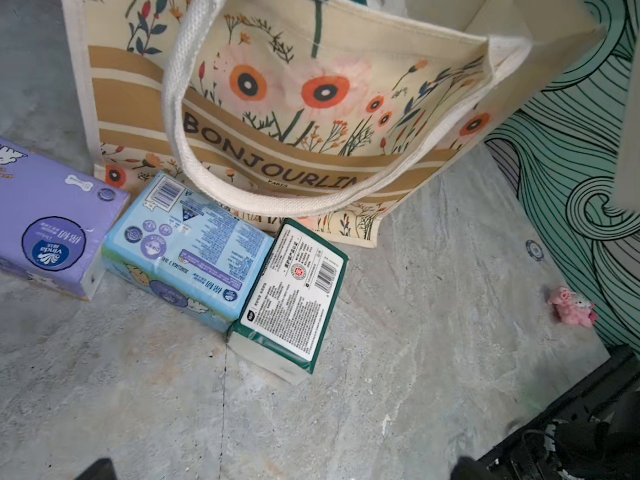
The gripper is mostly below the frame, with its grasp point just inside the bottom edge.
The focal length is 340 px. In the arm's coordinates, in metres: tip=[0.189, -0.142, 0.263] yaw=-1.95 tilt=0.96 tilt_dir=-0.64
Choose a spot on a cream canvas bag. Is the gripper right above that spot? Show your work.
Cream canvas bag: pixel (139, 80)
Where the gripper would land: (185, 453)
Offset right in the image ~ -0.078 m
Offset up in the image ~ 0.240 m
Image right, in the arm's axes = (cos(yaw), sin(yaw)) = (cos(-1.95), sin(-1.95)) = (-0.370, -0.929)
Image up, in the arm's axes = (-sin(yaw), cos(yaw)) = (0.929, -0.370)
Move = offset right * image right + offset up * image up = -0.078 * (-0.370, -0.929) + 0.240 * (0.929, -0.370) = (0.252, -0.016) m
Target = tip + move = (0.189, -0.142) + (0.252, -0.016) = (0.441, -0.158) m
Length of the move = sqrt(0.252**2 + (-0.016)**2) = 0.253 m
Lined up (within 0.02 m)? 0.253 >= 0.02, so no
